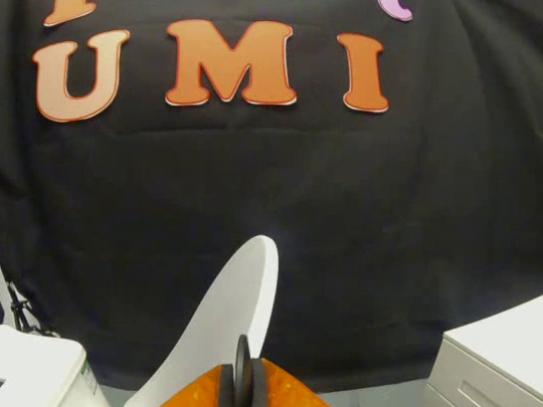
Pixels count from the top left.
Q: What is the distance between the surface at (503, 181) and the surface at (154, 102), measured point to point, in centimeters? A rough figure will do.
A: 131
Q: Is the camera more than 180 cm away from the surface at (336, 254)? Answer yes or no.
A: No.
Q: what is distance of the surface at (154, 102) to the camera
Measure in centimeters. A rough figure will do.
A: 90
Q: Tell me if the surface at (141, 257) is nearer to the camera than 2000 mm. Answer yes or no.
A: Yes.
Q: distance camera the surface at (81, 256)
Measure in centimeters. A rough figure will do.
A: 99
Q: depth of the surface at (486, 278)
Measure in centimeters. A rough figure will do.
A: 113
